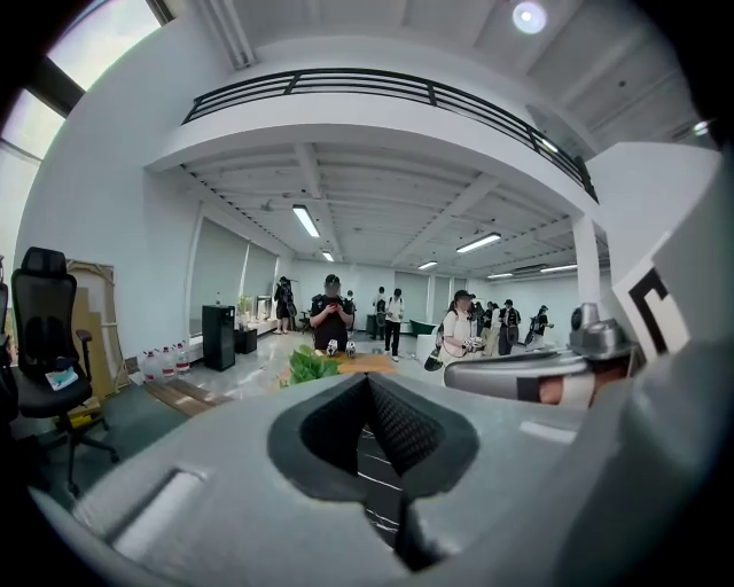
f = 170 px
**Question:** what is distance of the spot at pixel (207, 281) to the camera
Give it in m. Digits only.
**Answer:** 2.50

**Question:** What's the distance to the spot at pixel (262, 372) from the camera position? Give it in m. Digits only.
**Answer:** 2.57

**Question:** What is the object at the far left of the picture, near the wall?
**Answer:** It is an office chair with a headrest.

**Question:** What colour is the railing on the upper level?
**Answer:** Black.

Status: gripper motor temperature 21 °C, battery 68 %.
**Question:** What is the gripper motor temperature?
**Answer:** The gripper motor temperature is 21 °C.

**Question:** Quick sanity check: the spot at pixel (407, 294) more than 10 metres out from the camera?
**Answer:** No

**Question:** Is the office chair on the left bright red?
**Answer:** No, it's black.

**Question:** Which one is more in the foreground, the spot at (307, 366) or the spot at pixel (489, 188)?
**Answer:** spot at (307, 366)

